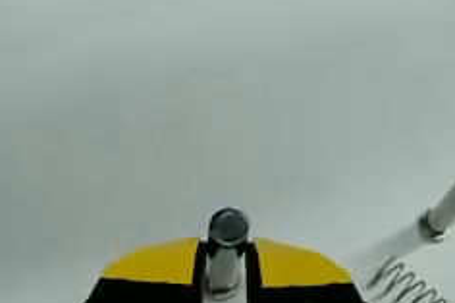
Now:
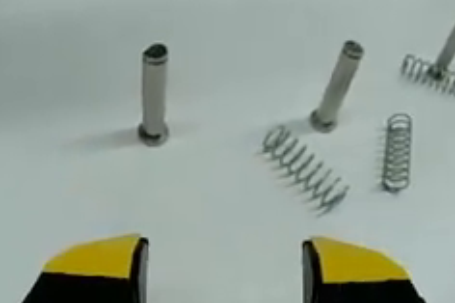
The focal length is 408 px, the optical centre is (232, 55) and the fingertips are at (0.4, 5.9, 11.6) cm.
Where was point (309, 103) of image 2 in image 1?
[411, 199]
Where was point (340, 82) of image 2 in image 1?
out of view
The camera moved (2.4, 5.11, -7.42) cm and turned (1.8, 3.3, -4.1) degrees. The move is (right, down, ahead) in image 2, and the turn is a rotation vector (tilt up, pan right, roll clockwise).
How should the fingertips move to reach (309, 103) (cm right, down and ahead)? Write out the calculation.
In image 1: (411, 199)
Lens distortion: too large to triangulate
Depth ≈ 25.2 cm
Right of the camera = (x - centre x) · depth / focal length = (309 - 232) · 25.2 / 408 = 4.8 cm
Down from the camera = (y - centre y) · depth / focal length = (103 - 55) · 25.2 / 408 = 3.0 cm
Offset = (right, down, depth) - fingertips = (4.8, 3.0, 25.2) - (0.4, 5.9, 11.6) = (4.4, -2.9, 13.6) cm
Between the fingers? no
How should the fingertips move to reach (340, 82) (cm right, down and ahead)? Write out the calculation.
In image 1: out of view, so can't triangulate
Depth ≈ 21.3 cm
Right of the camera = (x - centre x) · depth / focal length = (340 - 232) · 21.3 / 408 = 5.6 cm
Down from the camera = (y - centre y) · depth / focal length = (82 - 55) · 21.3 / 408 = 1.4 cm
Offset = (right, down, depth) - fingertips = (5.6, 1.4, 21.3) - (0.4, 5.9, 11.6) = (5.2, -4.5, 9.7) cm
Between the fingers? no
